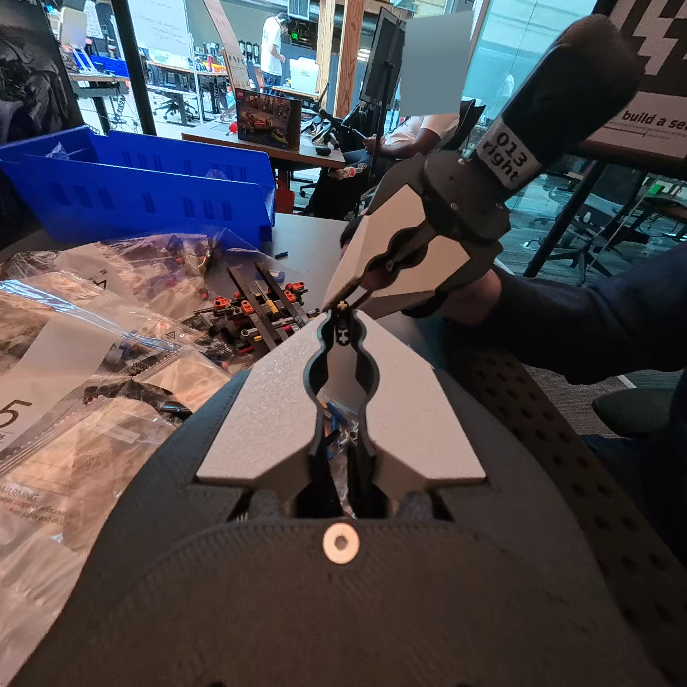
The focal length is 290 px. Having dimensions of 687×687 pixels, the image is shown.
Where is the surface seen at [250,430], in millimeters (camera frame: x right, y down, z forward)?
(-24, 22, 74)

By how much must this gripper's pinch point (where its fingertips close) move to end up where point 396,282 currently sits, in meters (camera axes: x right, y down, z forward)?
(0.030, -0.018, 0.010)

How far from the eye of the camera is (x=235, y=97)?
51.05 inches

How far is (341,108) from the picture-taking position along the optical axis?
323.5 centimetres

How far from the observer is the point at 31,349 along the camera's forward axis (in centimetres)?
19.7

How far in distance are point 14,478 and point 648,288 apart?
0.512 metres

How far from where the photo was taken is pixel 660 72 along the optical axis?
1.407 ft

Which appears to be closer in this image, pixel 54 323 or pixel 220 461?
pixel 220 461

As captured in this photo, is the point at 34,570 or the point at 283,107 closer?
the point at 34,570

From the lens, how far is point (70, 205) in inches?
13.80

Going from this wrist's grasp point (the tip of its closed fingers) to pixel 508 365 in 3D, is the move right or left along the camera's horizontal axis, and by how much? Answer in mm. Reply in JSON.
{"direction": "right", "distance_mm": 173}

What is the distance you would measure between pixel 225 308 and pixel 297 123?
1.435 m

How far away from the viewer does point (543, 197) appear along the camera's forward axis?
3799mm

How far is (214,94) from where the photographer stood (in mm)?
4485

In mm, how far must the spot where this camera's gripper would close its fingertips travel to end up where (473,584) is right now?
121

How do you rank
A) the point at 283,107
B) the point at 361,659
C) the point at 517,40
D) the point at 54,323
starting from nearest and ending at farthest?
the point at 361,659
the point at 54,323
the point at 283,107
the point at 517,40

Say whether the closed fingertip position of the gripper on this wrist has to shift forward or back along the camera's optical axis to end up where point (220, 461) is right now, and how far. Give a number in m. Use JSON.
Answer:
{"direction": "back", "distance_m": 0.085}

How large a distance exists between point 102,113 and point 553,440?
4173mm

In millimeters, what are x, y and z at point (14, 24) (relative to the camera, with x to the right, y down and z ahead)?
(-394, -383, 345)

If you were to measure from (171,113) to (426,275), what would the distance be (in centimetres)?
638.2

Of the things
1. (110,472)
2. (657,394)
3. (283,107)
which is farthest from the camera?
(283,107)

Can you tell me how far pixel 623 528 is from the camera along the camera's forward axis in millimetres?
189

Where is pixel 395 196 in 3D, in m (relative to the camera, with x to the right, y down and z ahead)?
(0.032, -0.090, 0.177)

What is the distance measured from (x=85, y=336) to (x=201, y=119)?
5.771 meters

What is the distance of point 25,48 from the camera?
36.1 cm

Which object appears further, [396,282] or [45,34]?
[45,34]

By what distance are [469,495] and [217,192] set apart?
41.5cm
